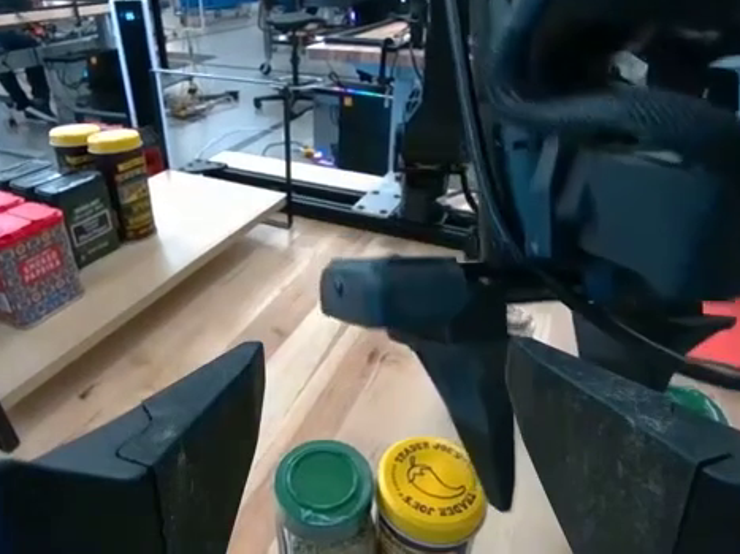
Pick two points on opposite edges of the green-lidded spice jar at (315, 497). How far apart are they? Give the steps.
Real span ≈ 4.1 cm
Opposite edges: (276, 497), (371, 497)
Apparent span = 371 − 276 = 95 px
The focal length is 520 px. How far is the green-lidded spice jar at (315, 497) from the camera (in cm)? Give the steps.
Depth = focal length × real span / apparent span = 520 × 4.1 / 95 = 22.4 cm
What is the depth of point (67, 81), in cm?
348.7
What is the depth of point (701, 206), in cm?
12.7
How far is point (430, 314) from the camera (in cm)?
15.6
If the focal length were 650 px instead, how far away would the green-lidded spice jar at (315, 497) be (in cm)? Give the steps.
Depth = focal length × real span / apparent span = 650 × 4.1 / 95 = 28.1 cm
